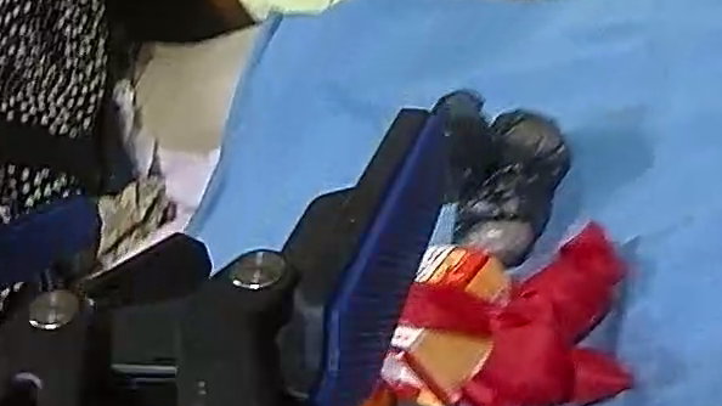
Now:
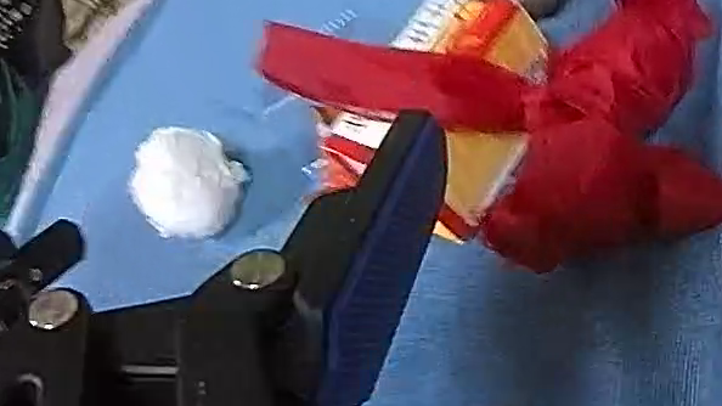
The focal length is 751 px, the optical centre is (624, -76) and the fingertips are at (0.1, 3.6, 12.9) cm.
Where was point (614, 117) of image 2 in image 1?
[551, 325]
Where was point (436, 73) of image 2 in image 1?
[431, 293]
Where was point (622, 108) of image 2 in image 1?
[557, 321]
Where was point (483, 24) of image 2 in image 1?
[465, 266]
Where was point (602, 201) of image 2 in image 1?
[539, 379]
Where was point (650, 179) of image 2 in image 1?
[572, 368]
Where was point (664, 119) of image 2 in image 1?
[585, 333]
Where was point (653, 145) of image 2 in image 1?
[577, 348]
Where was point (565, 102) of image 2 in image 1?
[518, 314]
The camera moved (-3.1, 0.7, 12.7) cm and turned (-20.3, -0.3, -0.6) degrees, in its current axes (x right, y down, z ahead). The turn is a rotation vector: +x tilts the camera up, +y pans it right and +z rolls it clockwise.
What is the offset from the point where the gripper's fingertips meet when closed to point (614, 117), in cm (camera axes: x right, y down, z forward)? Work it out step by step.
Match in image 1: (551, 325)
Lens distortion: too large to triangulate
Estimated depth ≈ 22.9 cm
Right of the camera = (x − centre x) × depth ÷ focal length = (614 − 624) × 22.9 ÷ 751 = -0.3 cm
Down from the camera = (y − centre y) × depth ÷ focal length = (117 − (-76)) × 22.9 ÷ 751 = 5.9 cm
From the fingertips = (right, down, depth) − fingertips = (-0.3, 5.9, 22.9) − (0.1, 3.6, 12.9) = (-0.4, 2.3, 10.0) cm
Between the fingers? no
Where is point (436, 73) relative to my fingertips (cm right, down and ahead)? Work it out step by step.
Match in image 1: (431, 293)
Lens distortion: too large to triangulate
Estimated depth ≈ 23.4 cm
Right of the camera ≈ -6.1 cm
Down from the camera ≈ 4.8 cm
From the fingertips = (right, down, depth) − fingertips = (-6.1, 4.8, 23.4) − (0.1, 3.6, 12.9) = (-6.2, 1.2, 10.5) cm
Between the fingers? no
